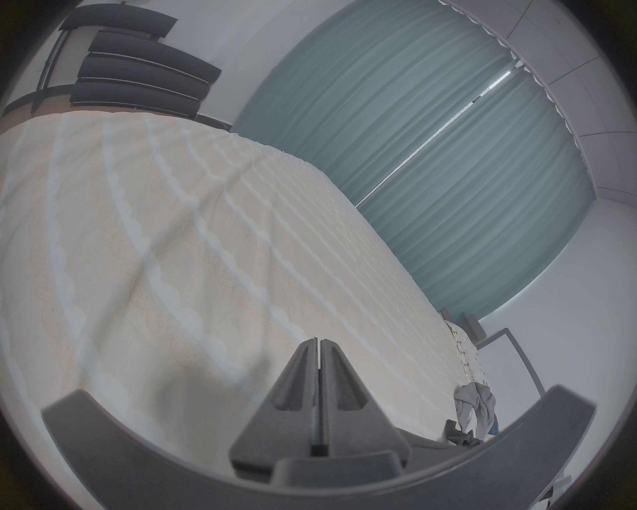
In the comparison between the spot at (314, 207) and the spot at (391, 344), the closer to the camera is the spot at (391, 344).
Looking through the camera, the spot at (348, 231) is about 0.606 m away.
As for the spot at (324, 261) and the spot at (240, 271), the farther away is the spot at (324, 261).
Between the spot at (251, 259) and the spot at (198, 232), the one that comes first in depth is the spot at (198, 232).
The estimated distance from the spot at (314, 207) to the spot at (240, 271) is 0.354 m.
